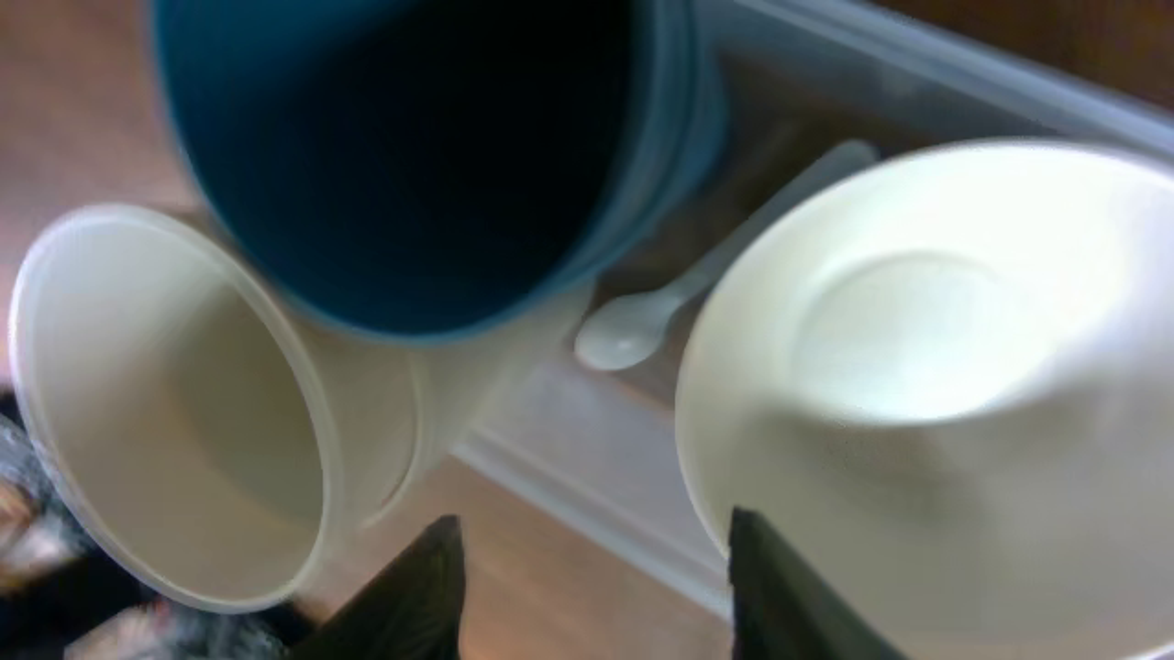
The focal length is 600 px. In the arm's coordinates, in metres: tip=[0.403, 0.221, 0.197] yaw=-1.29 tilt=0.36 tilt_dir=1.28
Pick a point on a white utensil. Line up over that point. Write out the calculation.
White utensil: at (620, 332)
Spot straight below the gripper: (687, 357)
Gap right in the picture ≈ -0.046 m
Gap up in the picture ≈ -0.016 m, ignoring height (the point only appears above the landing spot because of the viewpoint)
Picture right, in the arm's axes = (cos(yaw), sin(yaw)) = (cos(-1.29), sin(-1.29)) = (0.277, -0.961)
Picture up, in the arm's axes = (-sin(yaw), cos(yaw)) = (0.961, 0.277)
Move = gap right · picture right + gap up · picture up = -0.046 · (0.277, -0.961) + (-0.016) · (0.961, 0.277) = (-0.028, 0.040) m
New position = tip + move = (0.403, 0.221) + (-0.028, 0.040) = (0.375, 0.261) m
Distance to move = √((-0.028)² + 0.040²) = 0.049 m
Lined up before moving (within 0.02 m)? 0.049 ≥ 0.02, so no
